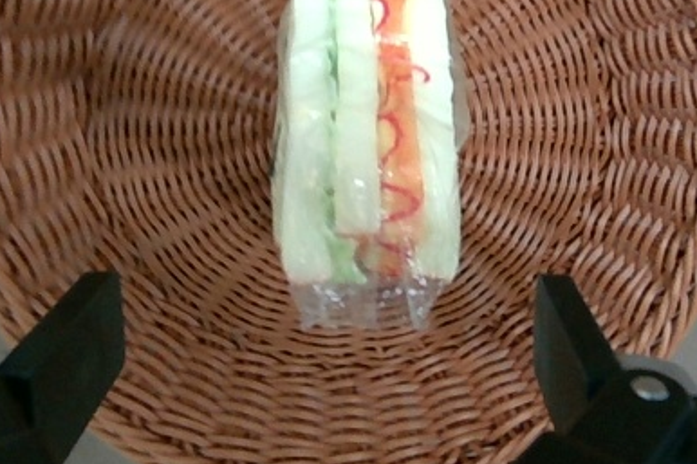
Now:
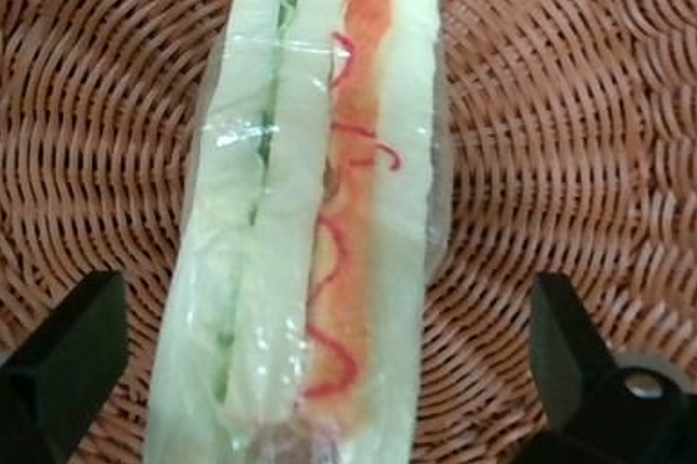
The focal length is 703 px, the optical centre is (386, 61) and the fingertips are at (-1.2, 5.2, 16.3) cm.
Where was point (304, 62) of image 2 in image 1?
[352, 16]
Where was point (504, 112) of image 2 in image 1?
[493, 62]
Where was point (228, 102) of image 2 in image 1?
[302, 42]
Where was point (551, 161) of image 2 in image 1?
[532, 99]
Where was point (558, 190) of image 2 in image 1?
[540, 122]
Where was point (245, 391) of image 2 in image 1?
[350, 214]
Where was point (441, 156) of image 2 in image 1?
[457, 72]
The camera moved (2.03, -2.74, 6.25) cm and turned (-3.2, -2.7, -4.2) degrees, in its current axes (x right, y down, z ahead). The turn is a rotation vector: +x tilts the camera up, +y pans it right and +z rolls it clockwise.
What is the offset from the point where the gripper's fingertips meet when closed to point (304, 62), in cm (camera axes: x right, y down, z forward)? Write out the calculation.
Same point in image 1: (352, 16)
Lens distortion: small
Corrected for the turn = (352, 16) rotated by (3.2, 2.7, 4.2) degrees = (390, -25)
Shift in y = -25 − 62 = -87 px
Pixels from centre = -25 − 61 = -86 px
Depth = (focal length × move down − pixels from centre × move ahead) ÷ shift = (703 × (-2.74) − (-86) × 6.25) ÷ (-87) = (-1926.22 − (-537.5)) ÷ (-87) = -1388.72 ÷ (-87) = 16.0 cm
Right of the camera = (x − centre x) × depth ÷ focal length = (304 − 386) × 16.0 ÷ 703 = -1.9 cm
Down from the camera = (y − centre y) × depth ÷ focal length = (62 − 61) × 16.0 ÷ 703 = 0.0 cm
From the fingertips = (right, down, depth) − fingertips = (-1.9, 0.0, 16.0) − (-1.2, 5.2, 16.3) = (-0.7, -5.2, -0.3) cm
Between the fingers? no
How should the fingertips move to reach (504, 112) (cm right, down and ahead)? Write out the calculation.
Same point in image 1: (493, 62)
Lens distortion: small
Corrected for the turn = (493, 62) rotated by (3.2, 2.7, 4.2) degrees = (528, 32)
Shift in y = 32 − 112 = -80 px
Pixels from centre = 32 − 61 = -29 px
Depth = (focal length × move down − pixels from centre × move ahead) ÷ shift = (703 × (-2.74) − (-29) × 6.25) ÷ (-80) = (-1926.22 − (-181.25)) ÷ (-80) = -1744.97 ÷ (-80) = 21.8 cm
Right of the camera = (x − centre x) × depth ÷ focal length = (504 − 386) × 21.8 ÷ 703 = 3.7 cm
Down from the camera = (y − centre y) × depth ÷ focal length = (112 − 61) × 21.8 ÷ 703 = 1.6 cm
From the fingertips = (right, down, depth) − fingertips = (3.7, 1.6, 21.8) − (-1.2, 5.2, 16.3) = (4.9, -3.6, 5.5) cm
Between the fingers? no
